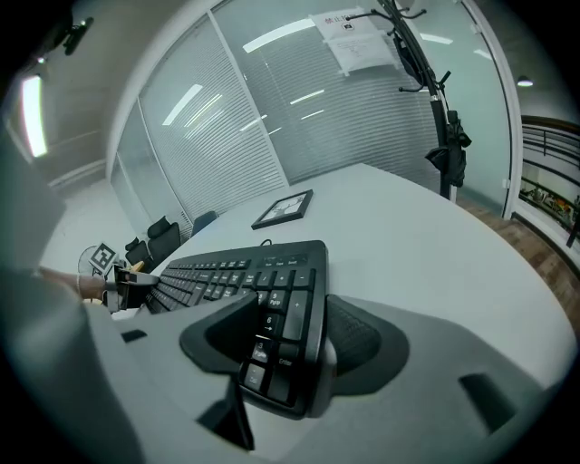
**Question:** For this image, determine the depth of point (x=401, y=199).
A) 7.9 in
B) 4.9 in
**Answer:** A

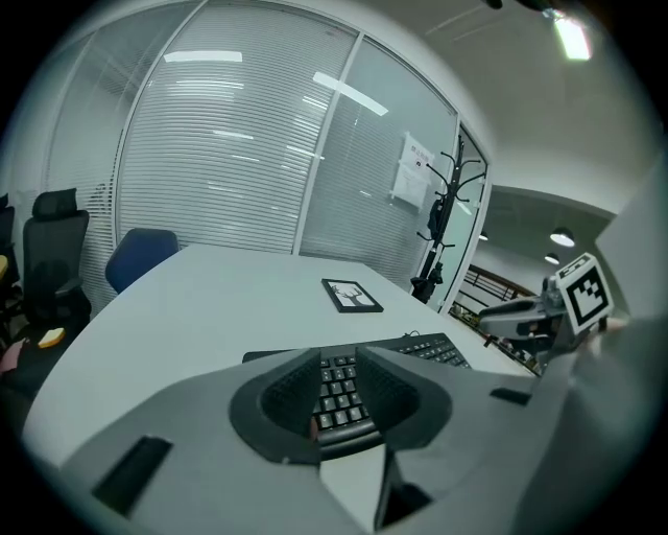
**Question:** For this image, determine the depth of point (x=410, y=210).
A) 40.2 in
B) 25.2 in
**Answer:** A

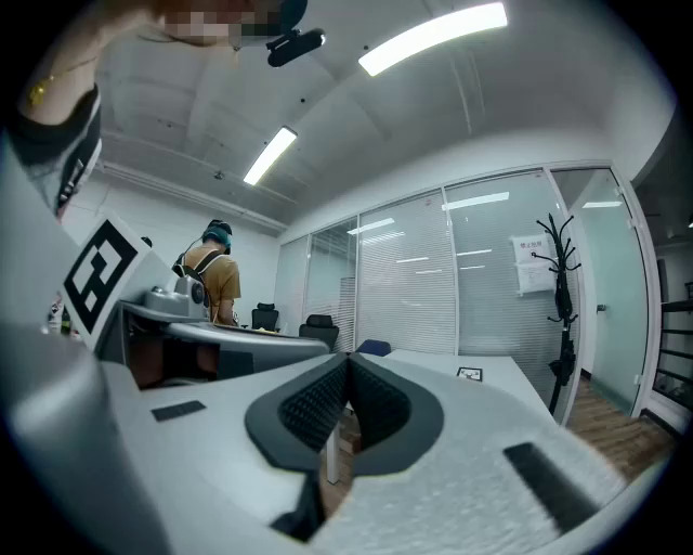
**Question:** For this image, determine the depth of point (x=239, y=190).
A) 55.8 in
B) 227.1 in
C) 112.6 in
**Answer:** C

